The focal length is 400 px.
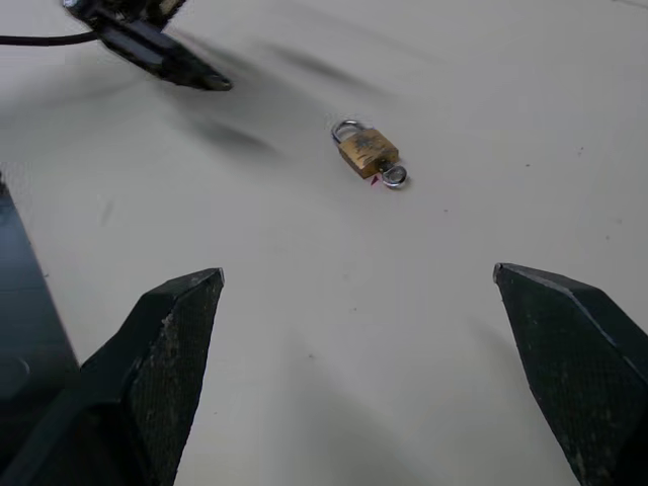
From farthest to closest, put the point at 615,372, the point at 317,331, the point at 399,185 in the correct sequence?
the point at 399,185 > the point at 317,331 > the point at 615,372

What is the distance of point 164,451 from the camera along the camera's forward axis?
6.6 cm

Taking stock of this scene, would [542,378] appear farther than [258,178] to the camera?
No

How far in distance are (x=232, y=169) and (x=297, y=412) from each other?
0.143m

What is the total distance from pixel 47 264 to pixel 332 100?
187mm

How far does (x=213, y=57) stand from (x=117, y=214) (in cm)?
14.6

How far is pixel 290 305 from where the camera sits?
0.563 ft

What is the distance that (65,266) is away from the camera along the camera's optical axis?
207mm

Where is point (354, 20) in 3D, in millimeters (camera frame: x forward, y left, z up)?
(293, -25, 164)

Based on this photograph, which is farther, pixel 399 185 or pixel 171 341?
pixel 399 185

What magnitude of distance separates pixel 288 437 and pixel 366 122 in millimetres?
176

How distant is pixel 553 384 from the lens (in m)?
0.077

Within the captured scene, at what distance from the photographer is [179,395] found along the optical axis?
0.239 ft

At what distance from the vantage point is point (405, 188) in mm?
205

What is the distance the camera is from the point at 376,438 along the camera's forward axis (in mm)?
121

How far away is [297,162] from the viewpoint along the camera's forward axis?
0.225 metres

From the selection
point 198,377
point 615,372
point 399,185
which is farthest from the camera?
point 399,185

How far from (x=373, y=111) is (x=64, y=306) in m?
0.196

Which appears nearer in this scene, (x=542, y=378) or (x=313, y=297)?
(x=542, y=378)

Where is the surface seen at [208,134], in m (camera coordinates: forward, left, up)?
(0.248, 0.070, 0.067)

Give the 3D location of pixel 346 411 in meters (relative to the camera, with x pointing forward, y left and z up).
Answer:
(0.132, -0.009, -0.056)

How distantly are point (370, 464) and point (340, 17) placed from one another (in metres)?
0.297

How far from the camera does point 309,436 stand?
4.98 inches
